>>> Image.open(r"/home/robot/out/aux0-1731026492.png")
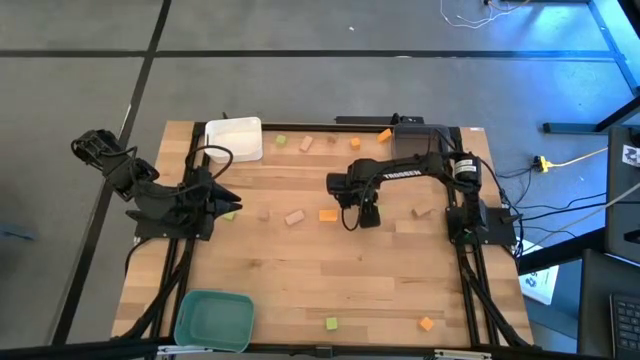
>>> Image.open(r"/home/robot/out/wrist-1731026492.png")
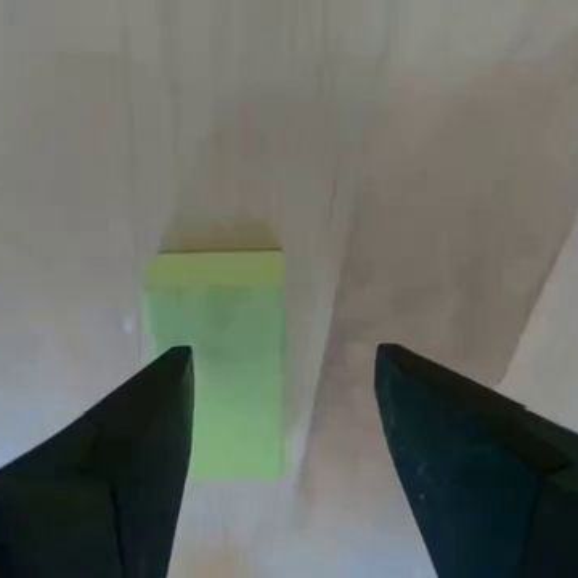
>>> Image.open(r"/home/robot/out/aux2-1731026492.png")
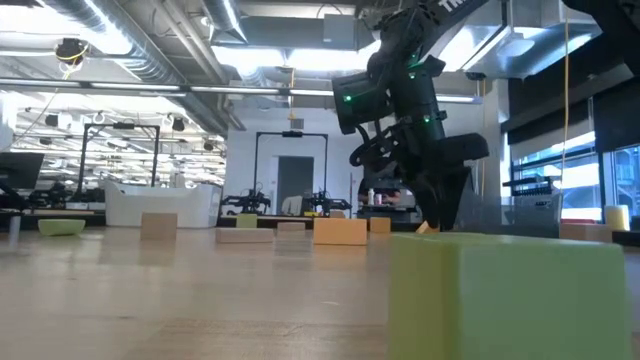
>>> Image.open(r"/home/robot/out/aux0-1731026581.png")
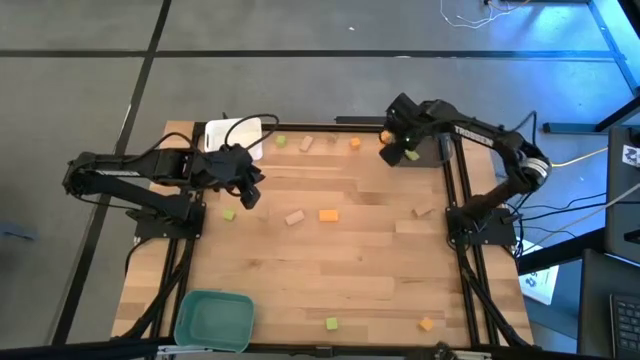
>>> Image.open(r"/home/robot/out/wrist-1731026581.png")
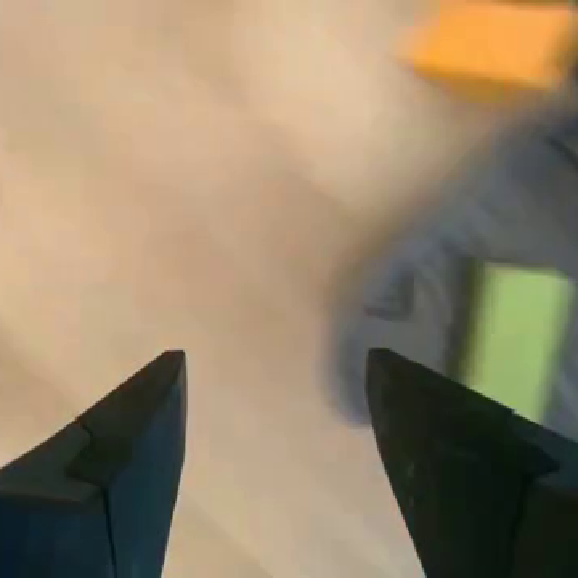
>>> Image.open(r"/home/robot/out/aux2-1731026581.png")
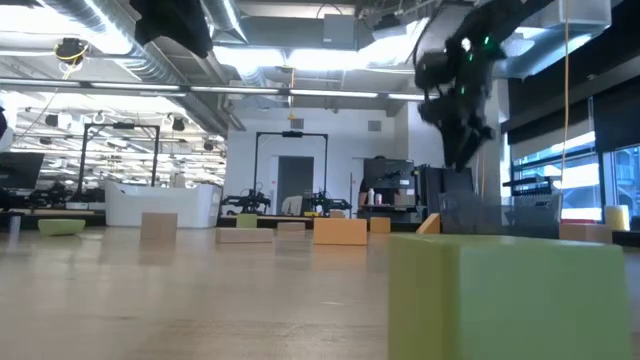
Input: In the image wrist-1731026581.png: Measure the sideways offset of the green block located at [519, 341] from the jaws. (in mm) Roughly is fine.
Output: Roughly 106 millimeters right for the green block located at [519, 341].
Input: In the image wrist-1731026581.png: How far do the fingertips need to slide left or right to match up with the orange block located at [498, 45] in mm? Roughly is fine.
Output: About 84 millimeters right.
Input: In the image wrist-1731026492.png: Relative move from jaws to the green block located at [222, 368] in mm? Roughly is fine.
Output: Head 13 millimeters left, 0 millimeters up and 3 millimeters forward.
